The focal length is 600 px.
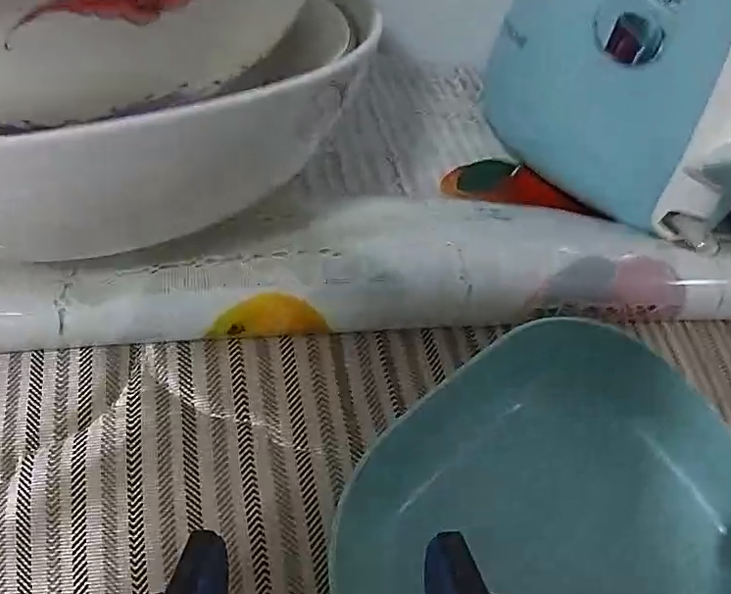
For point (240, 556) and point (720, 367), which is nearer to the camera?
point (240, 556)

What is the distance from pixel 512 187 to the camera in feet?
0.87

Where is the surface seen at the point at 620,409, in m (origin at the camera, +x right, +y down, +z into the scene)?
(0.084, 0.034, 0.182)

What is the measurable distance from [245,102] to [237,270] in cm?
5.9

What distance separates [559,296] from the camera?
199 millimetres

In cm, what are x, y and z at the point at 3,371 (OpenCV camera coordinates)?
(-10.9, 1.9, 15.8)

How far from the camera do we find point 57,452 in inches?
5.80

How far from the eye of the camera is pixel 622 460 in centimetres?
17.6

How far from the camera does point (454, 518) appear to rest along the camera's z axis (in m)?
0.15

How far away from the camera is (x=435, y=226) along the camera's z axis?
205mm

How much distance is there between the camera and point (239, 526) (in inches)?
5.79

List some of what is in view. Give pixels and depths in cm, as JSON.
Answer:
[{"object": "blue kettle", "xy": [699, 9], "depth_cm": 18.5}, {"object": "raised patterned mat", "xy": [189, 293], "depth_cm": 16.8}, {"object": "light blue squarish plate", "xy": [571, 499], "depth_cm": 16.6}]

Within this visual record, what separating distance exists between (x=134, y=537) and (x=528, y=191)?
214mm

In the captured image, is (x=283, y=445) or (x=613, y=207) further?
(x=613, y=207)

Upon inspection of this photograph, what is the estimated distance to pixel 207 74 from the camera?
0.484 feet

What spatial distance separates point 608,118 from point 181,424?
0.20m

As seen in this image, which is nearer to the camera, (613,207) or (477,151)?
(613,207)

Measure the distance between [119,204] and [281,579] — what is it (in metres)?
0.10
